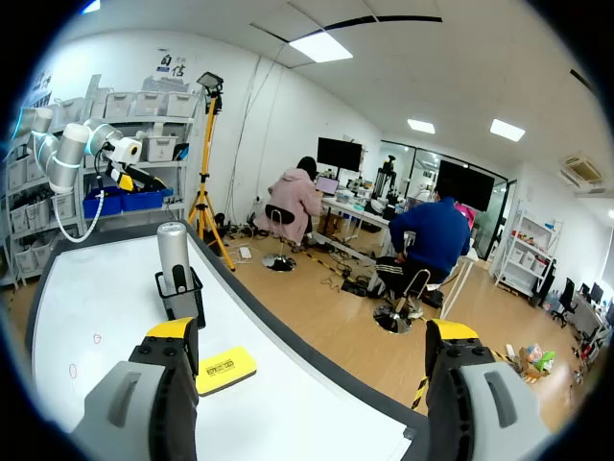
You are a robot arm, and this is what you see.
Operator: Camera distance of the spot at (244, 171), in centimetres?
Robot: Approximately 269.6 cm.
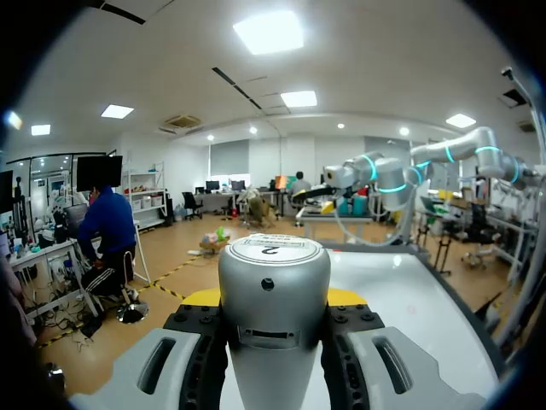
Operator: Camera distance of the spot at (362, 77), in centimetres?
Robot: Approximately 190.0 cm.
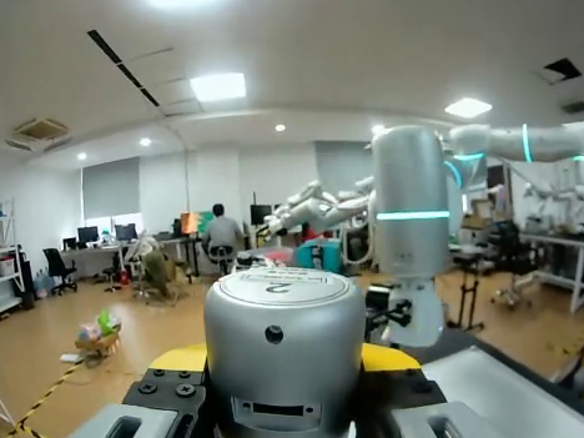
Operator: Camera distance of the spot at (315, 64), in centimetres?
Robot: Approximately 247.6 cm.
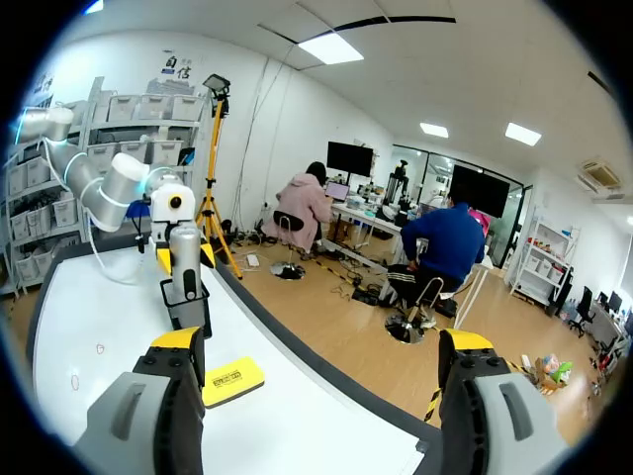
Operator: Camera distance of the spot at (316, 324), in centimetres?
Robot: Approximately 151.9 cm.
